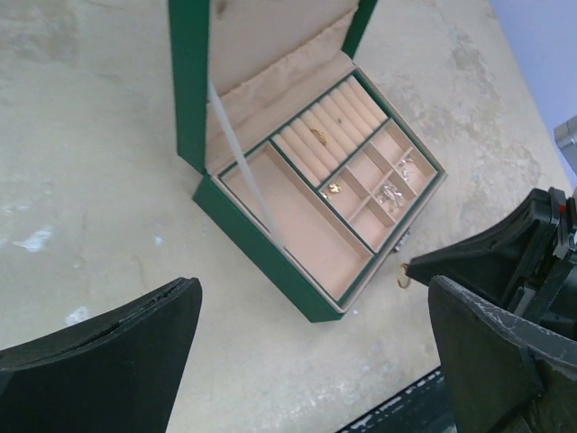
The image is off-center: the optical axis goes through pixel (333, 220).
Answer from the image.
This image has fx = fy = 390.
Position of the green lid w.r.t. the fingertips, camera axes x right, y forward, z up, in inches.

[-2.9, 2.5, 5.0]

